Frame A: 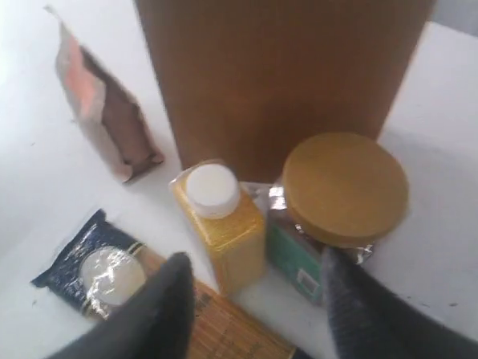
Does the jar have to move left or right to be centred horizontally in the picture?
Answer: Left.
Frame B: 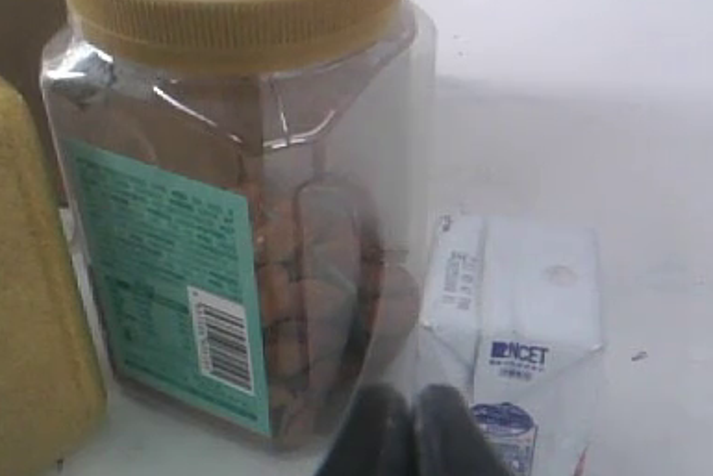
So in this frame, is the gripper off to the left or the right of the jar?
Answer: Right.
